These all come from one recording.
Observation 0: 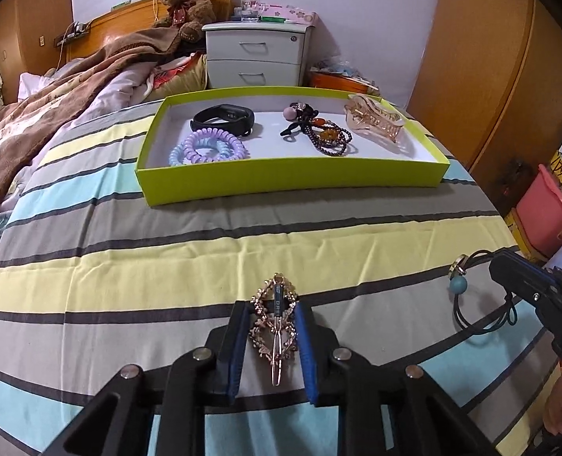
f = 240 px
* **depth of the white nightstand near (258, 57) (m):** 0.78
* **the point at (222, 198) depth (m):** 0.17
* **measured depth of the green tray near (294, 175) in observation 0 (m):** 0.17
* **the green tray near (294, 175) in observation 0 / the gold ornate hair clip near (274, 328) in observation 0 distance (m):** 0.10
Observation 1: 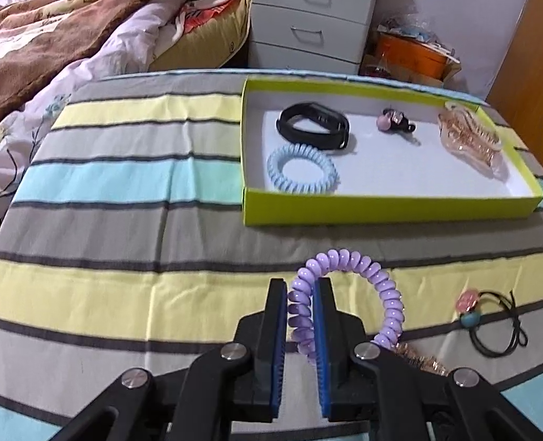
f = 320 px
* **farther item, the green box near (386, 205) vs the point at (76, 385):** green box near (386, 205)
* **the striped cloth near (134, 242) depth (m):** 0.21
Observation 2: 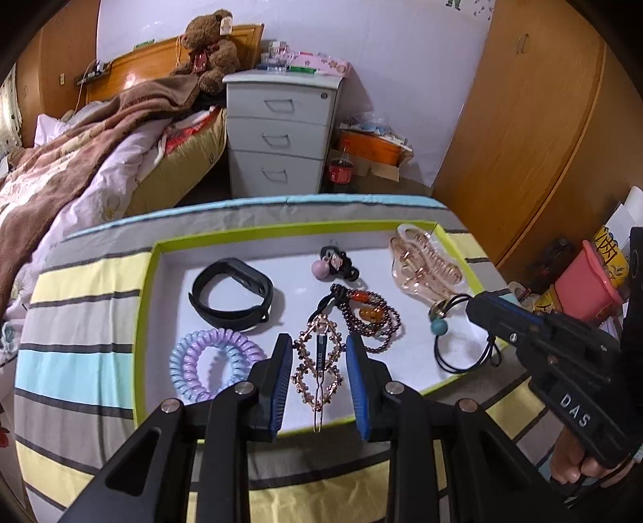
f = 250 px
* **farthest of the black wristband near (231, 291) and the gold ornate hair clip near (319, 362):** black wristband
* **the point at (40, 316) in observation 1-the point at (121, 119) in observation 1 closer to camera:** point at (40, 316) in observation 1
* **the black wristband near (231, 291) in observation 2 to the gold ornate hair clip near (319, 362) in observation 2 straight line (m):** 0.11
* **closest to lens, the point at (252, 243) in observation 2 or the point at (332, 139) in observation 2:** point at (252, 243) in observation 2
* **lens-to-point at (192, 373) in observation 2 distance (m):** 0.14
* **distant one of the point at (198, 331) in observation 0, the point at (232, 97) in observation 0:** point at (232, 97) in observation 0
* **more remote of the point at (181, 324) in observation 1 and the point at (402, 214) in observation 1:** point at (402, 214) in observation 1
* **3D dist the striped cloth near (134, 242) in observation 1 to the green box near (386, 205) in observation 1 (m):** 0.17
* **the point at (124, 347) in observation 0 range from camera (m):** 0.10
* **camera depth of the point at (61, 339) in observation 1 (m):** 0.16
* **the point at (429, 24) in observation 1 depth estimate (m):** 1.06
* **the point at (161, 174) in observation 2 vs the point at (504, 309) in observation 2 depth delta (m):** 0.45
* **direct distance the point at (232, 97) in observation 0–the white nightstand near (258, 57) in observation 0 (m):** 0.74
